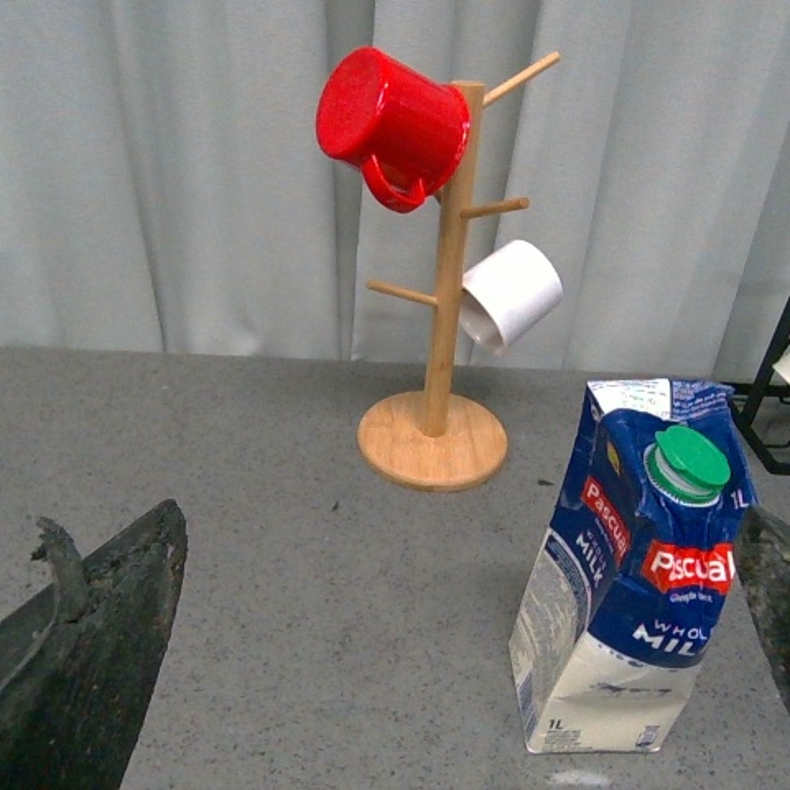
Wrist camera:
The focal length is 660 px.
Q1. i need the depth for the wooden mug tree near (435, 329)
No need to be exact.
A1. 51 centimeters

Q2. Hey, which is nearer the camera, the milk near (636, 591) or the smooth white mug near (514, 293)?
A2. the milk

Q3. Verify: width of the red mug near (390, 120) > 5 centimeters?
A3. yes

